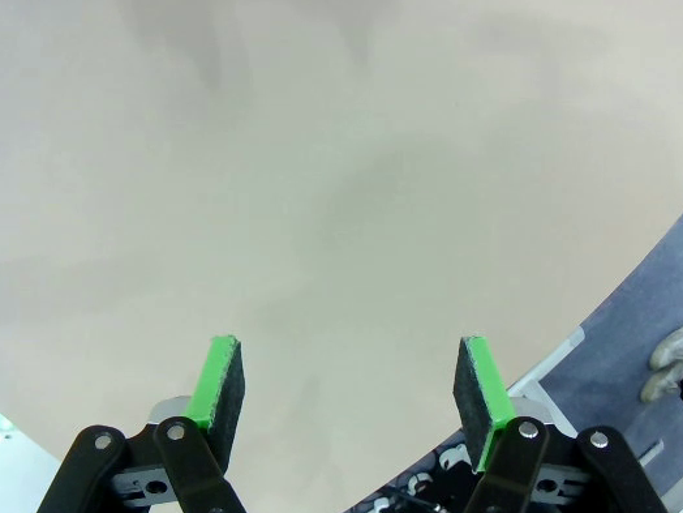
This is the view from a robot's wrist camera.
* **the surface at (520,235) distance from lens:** 0.286 m
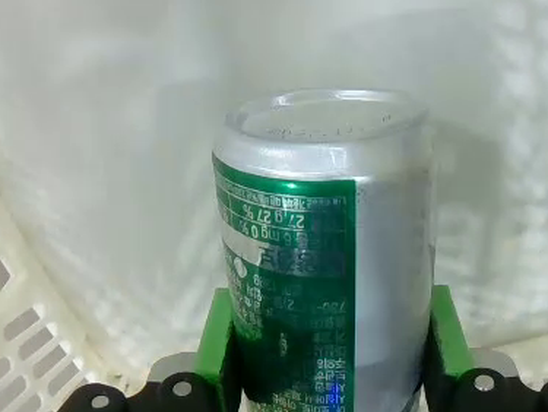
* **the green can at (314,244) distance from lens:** 0.101 m
